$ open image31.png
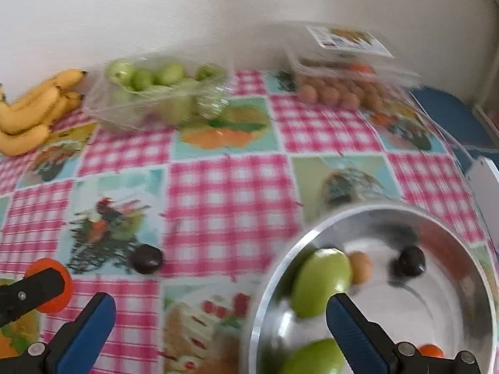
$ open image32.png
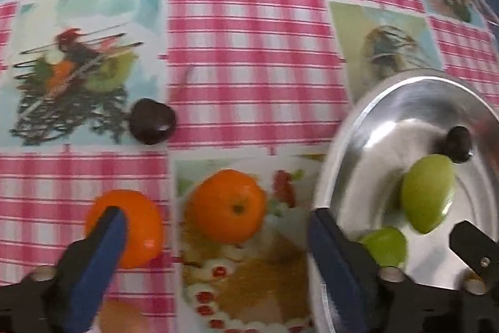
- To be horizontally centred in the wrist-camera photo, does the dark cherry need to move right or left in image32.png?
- right
